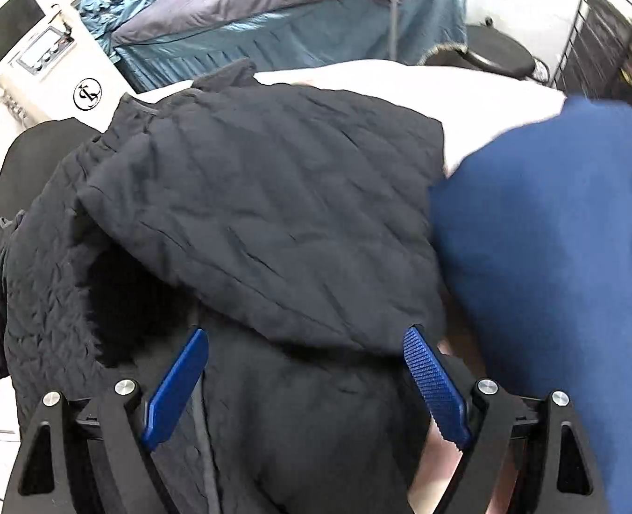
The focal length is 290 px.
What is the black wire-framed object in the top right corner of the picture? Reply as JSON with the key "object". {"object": "wire rack or basket"}
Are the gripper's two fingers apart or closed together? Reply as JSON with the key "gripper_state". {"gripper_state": "apart"}
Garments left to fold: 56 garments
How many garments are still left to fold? There are 56 garments left to fold.
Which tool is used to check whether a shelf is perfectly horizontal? A spirit level
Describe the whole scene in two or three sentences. A dark quilted garment lies bunched up in front of a gripper with two blue-padded fingers. A large piece of blue fabric is on the right and a white surface shows behind the garment. Further back there are shiny teal fabric, a round black object and a black wire rack or basket.
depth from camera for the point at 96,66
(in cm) 67.2 centimeters.
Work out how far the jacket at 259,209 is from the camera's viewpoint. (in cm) 13.5 centimeters.
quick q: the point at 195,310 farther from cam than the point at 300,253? Yes.
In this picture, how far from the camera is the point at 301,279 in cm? 12.8 centimeters.
